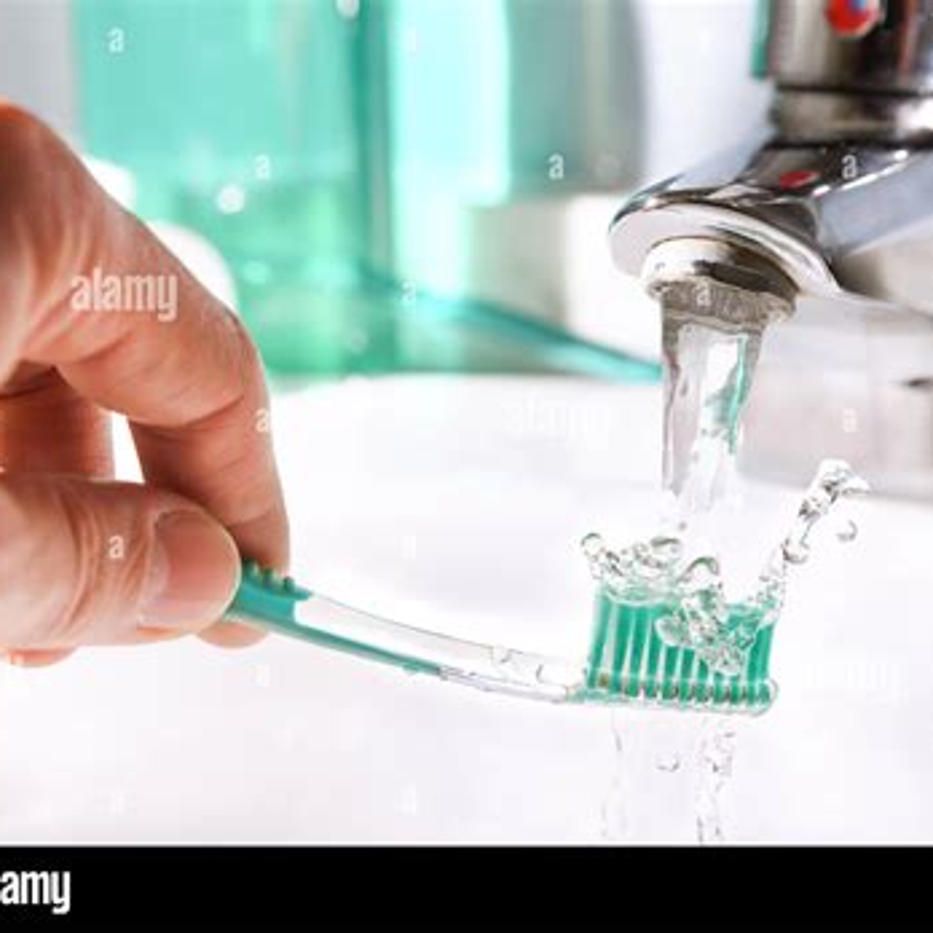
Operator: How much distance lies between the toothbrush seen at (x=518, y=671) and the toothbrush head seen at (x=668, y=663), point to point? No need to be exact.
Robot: 1 inch
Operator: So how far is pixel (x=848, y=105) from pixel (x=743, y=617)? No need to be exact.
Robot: 3 inches
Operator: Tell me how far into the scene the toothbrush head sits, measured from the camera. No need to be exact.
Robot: 16 inches
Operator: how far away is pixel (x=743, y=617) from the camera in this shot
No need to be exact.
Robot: 16 inches
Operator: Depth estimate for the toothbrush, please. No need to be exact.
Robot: 16 inches
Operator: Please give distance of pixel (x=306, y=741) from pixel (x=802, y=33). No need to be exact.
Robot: 6 inches
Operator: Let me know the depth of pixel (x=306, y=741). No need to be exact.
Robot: 18 inches
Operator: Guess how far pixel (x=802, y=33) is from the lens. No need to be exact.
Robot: 16 inches
